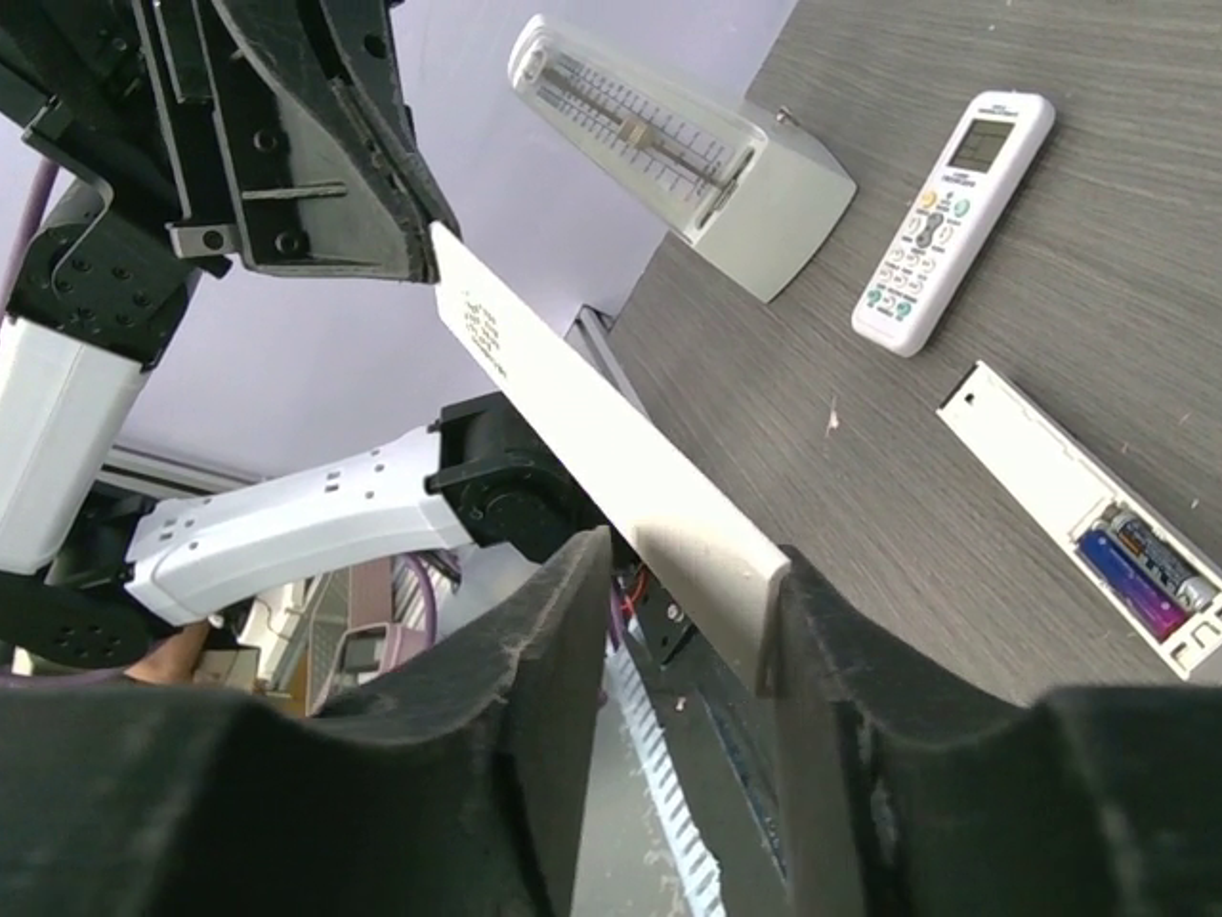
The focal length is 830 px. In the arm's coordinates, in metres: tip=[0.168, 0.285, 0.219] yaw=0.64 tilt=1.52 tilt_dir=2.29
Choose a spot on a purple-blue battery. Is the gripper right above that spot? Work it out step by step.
Purple-blue battery: pixel (1158, 612)
Spot straight below the gripper: (1218, 744)
Offset right in the image ~ 0.004 m
Offset up in the image ~ 0.037 m
Image right, in the arm's axes = (cos(yaw), sin(yaw)) = (cos(0.64), sin(0.64)) = (0.802, 0.597)
Image up, in the arm's axes = (-sin(yaw), cos(yaw)) = (-0.597, 0.802)
Move = offset right * image right + offset up * image up = 0.004 * (0.802, 0.597) + 0.037 * (-0.597, 0.802) = (-0.019, 0.032) m
New position = tip + move = (0.168, 0.285) + (-0.019, 0.032) = (0.149, 0.317) m
Distance to move = sqrt((-0.019)**2 + 0.032**2) = 0.037 m
Lined up (within 0.02 m)? 0.037 >= 0.02, so no
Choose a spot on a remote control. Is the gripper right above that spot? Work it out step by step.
Remote control: pixel (1007, 123)
Spot straight below the gripper: (1218, 744)
Offset right in the image ~ 0.012 m (measured parallel to the ground, though from here the point appears left of the landing spot)
Offset up in the image ~ 0.274 m
Image right, in the arm's axes = (cos(yaw), sin(yaw)) = (cos(0.64), sin(0.64)) = (0.802, 0.597)
Image up, in the arm's axes = (-sin(yaw), cos(yaw)) = (-0.597, 0.802)
Move = offset right * image right + offset up * image up = 0.012 * (0.802, 0.597) + 0.274 * (-0.597, 0.802) = (-0.154, 0.227) m
New position = tip + move = (0.168, 0.285) + (-0.154, 0.227) = (0.014, 0.512) m
Distance to move = sqrt((-0.154)**2 + 0.227**2) = 0.274 m
Lined up (within 0.02 m)? 0.274 >= 0.02, so no
